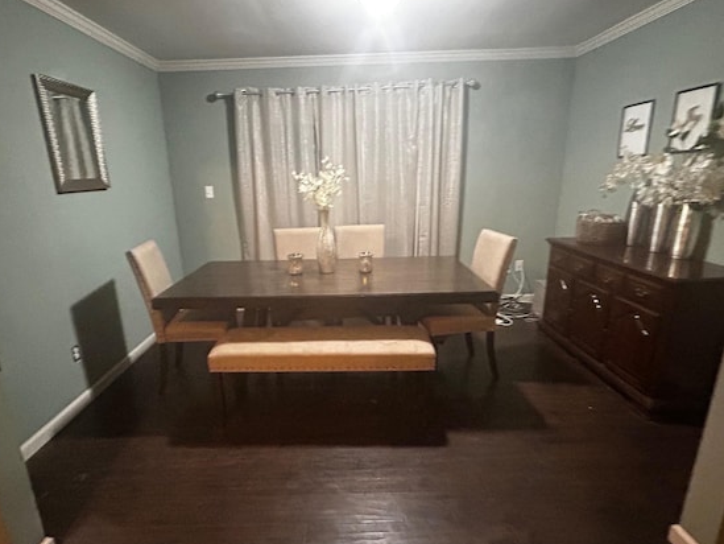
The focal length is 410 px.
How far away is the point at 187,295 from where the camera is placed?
214 centimetres

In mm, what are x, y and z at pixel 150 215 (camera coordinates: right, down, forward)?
(-1773, -466, 3370)

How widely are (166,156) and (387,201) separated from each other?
6.79ft

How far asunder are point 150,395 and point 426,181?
2.81m

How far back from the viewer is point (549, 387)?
2585 millimetres

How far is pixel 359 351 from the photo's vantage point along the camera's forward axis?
2077 millimetres

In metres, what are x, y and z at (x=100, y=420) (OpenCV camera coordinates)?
(-1.51, 0.86, 2.26)

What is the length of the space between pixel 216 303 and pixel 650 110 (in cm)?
302

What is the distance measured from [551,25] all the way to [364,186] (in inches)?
70.5

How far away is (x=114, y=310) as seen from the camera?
109 inches

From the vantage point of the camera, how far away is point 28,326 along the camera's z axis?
1971mm

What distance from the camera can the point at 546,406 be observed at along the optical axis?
7.83ft

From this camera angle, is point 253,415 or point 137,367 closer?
point 253,415

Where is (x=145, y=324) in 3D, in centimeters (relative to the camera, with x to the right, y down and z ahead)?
(-176, 43, 323)

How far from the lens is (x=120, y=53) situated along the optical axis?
300 centimetres

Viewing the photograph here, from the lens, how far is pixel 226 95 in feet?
11.9

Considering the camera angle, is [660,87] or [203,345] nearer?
[660,87]

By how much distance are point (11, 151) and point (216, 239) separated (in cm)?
207

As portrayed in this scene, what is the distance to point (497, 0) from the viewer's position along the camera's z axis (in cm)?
247

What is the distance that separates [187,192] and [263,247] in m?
0.88

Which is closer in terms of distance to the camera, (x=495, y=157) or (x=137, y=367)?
(x=137, y=367)

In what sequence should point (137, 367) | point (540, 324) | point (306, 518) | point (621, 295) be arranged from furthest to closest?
point (540, 324)
point (137, 367)
point (621, 295)
point (306, 518)

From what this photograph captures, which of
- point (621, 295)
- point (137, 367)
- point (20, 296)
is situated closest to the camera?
point (20, 296)
